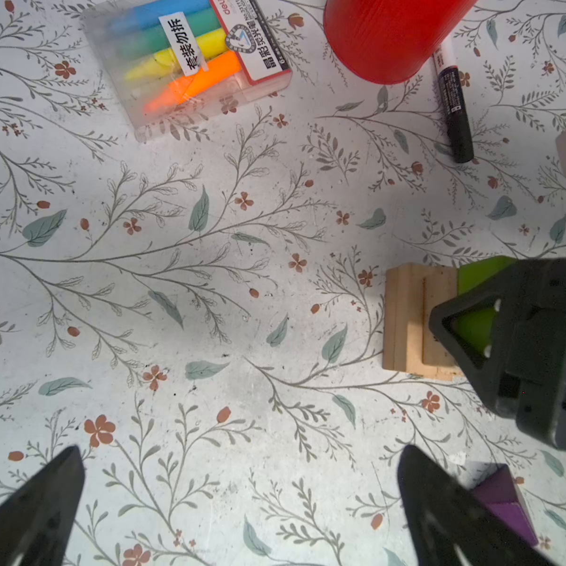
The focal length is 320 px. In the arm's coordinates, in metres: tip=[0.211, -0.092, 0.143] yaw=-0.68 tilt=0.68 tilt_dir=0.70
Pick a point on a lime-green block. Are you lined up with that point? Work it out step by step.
Lime-green block: at (473, 325)
Spot straight below the gripper: (207, 401)
Offset right in the image ≈ 0.151 m
Offset up in the image ≈ 0.045 m
Image right, in the arm's axes = (cos(yaw), sin(yaw)) = (cos(-0.68), sin(-0.68)) = (0.778, -0.629)
Image up, in the arm's axes = (-sin(yaw), cos(yaw)) = (0.629, 0.778)
Move = offset right × image right + offset up × image up = 0.151 × (0.778, -0.629) + 0.045 × (0.629, 0.778) = (0.146, -0.060) m
Target = tip + move = (0.211, -0.092) + (0.146, -0.060) = (0.357, -0.152) m
Distance to move = √(0.146² + (-0.060)²) = 0.158 m
Lined up (within 0.02 m)? 0.158 ≥ 0.02, so no
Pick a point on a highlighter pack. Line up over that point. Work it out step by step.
Highlighter pack: at (190, 57)
Spot straight below the gripper: (207, 401)
Offset right in the image ≈ -0.019 m
Offset up in the image ≈ 0.238 m
Image right, in the arm's axes = (cos(yaw), sin(yaw)) = (cos(-0.68), sin(-0.68)) = (0.778, -0.629)
Image up, in the arm's axes = (-sin(yaw), cos(yaw)) = (0.629, 0.778)
Move = offset right × image right + offset up × image up = -0.019 × (0.778, -0.629) + 0.238 × (0.629, 0.778) = (0.135, 0.197) m
Target = tip + move = (0.211, -0.092) + (0.135, 0.197) = (0.346, 0.105) m
Distance to move = √(0.135² + 0.197²) = 0.239 m
Lined up before the move (within 0.02 m)? 0.239 ≥ 0.02, so no
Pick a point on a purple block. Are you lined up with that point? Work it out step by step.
Purple block: at (495, 492)
Spot straight below the gripper: (207, 401)
Offset right in the image ≈ 0.214 m
Offset up in the image ≈ -0.064 m
Image right, in the arm's axes = (cos(yaw), sin(yaw)) = (cos(-0.68), sin(-0.68)) = (0.778, -0.629)
Image up, in the arm's axes = (-sin(yaw), cos(yaw)) = (0.629, 0.778)
Move = offset right × image right + offset up × image up = 0.214 × (0.778, -0.629) + (-0.064) × (0.629, 0.778) = (0.126, -0.184) m
Target = tip + move = (0.211, -0.092) + (0.126, -0.184) = (0.337, -0.276) m
Distance to move = √(0.126² + (-0.184)²) = 0.223 m
Lined up (within 0.02 m)? 0.223 ≥ 0.02, so no
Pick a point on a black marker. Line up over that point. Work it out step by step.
Black marker: at (445, 63)
Spot straight below the gripper: (207, 401)
Offset right in the image ≈ 0.213 m
Offset up in the image ≈ 0.275 m
Image right, in the arm's axes = (cos(yaw), sin(yaw)) = (cos(-0.68), sin(-0.68)) = (0.778, -0.629)
Image up, in the arm's axes = (-sin(yaw), cos(yaw)) = (0.629, 0.778)
Move = offset right × image right + offset up × image up = 0.213 × (0.778, -0.629) + 0.275 × (0.629, 0.778) = (0.339, 0.080) m
Target = tip + move = (0.211, -0.092) + (0.339, 0.080) = (0.550, -0.012) m
Distance to move = √(0.339² + 0.080²) = 0.348 m
Lined up before the move (within 0.02 m)? 0.348 ≥ 0.02, so no
